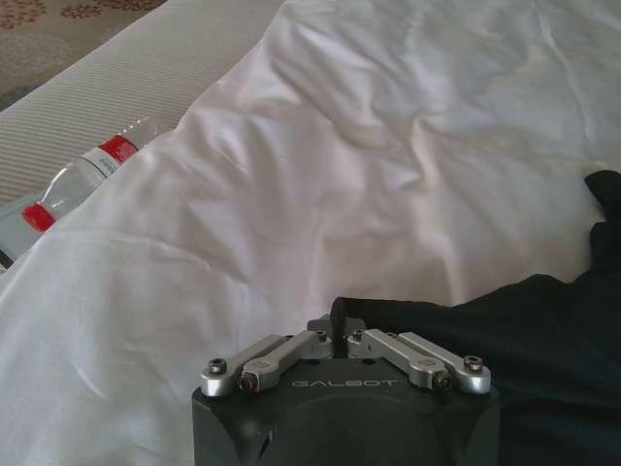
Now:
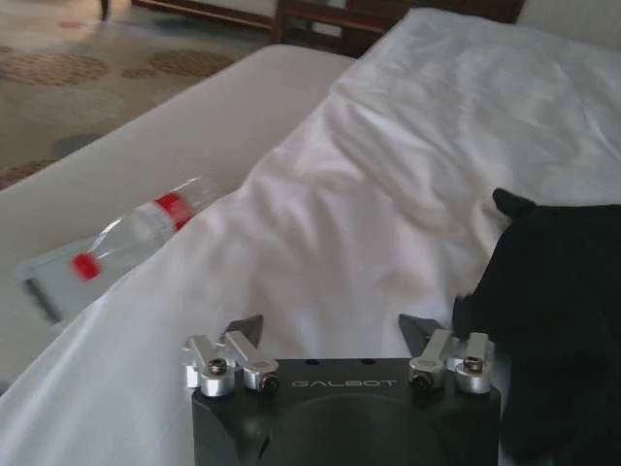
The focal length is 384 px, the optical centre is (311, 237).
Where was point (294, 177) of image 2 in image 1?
[231, 107]
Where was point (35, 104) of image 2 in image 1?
out of view
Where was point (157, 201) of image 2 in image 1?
[102, 147]
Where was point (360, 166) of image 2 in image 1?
[298, 90]
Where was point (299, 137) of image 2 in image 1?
[242, 66]
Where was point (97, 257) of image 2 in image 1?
[48, 208]
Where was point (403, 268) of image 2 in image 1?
[337, 187]
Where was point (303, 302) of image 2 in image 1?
[235, 225]
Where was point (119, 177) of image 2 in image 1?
[66, 126]
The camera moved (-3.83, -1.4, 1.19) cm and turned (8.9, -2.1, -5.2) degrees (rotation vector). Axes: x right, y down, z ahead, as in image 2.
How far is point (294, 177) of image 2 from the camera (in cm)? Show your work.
Match in image 1: (231, 107)
Lens distortion: small
With the camera's turn undone = (231, 107) rotated by (-8.9, 2.1, 5.2) degrees = (257, 165)
Shift in x = 257 - 294 = -37 px
Pixels from centre = 257 - 311 = -54 px
Depth = (focal length × move right - pixels from centre × move ahead) / shift = (384 × (-3.83) - (-54) × 1.19) / (-37) = (-1470.72 - (-64.26)) / (-37) = -1406.46 / (-37) = 38.0 cm
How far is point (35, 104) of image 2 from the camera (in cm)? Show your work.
Match in image 1: out of view, so can't triangulate
Depth by eye ≈ 174.4 cm
